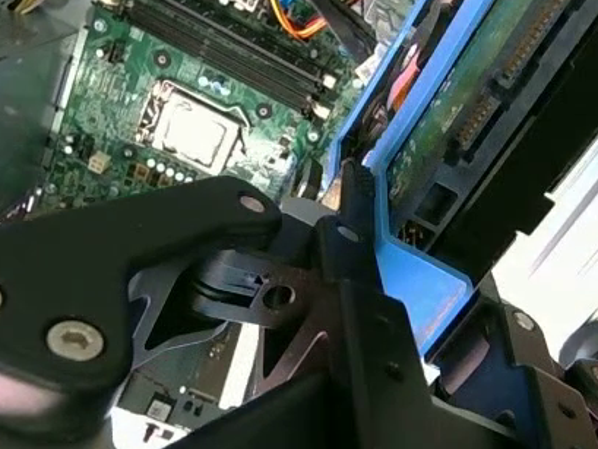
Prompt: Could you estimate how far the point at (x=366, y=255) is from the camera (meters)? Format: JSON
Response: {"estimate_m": 0.115}

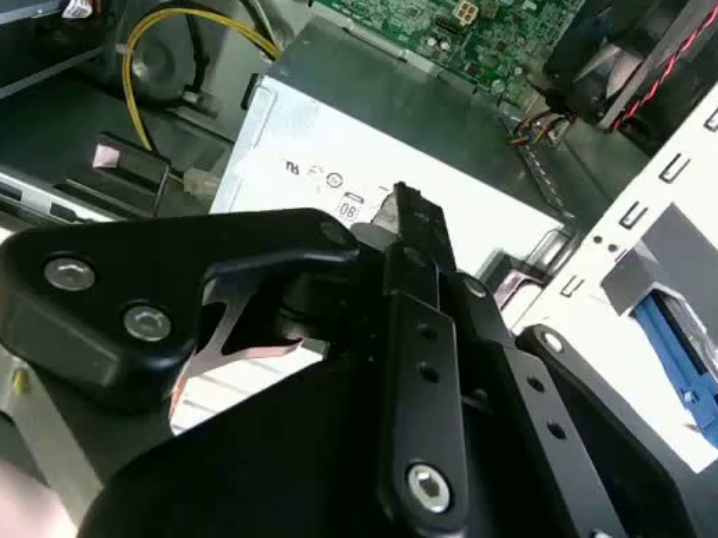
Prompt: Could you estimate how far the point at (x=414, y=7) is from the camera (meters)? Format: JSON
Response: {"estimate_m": 0.309}

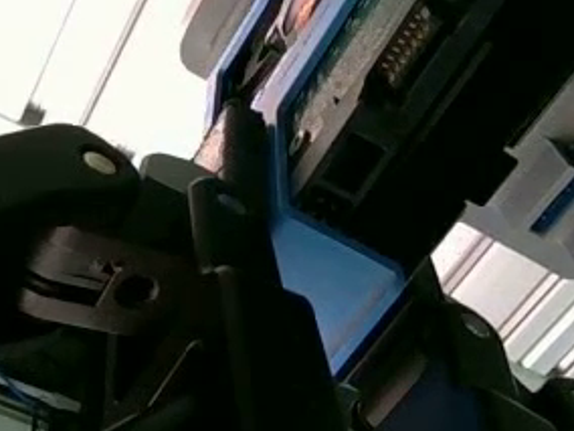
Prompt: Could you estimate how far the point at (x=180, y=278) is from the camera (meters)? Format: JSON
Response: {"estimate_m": 0.116}

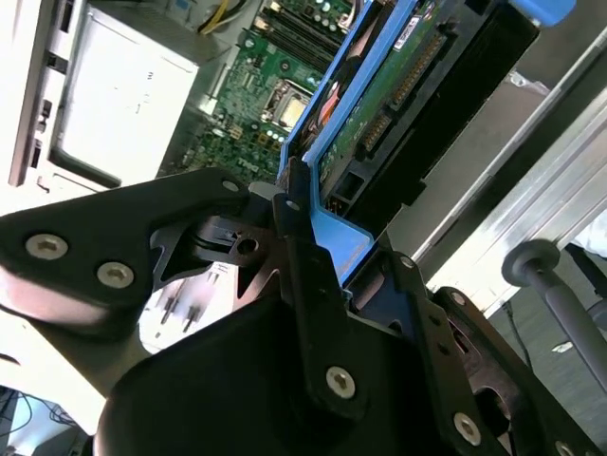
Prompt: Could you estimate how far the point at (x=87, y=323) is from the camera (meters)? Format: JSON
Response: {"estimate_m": 0.066}

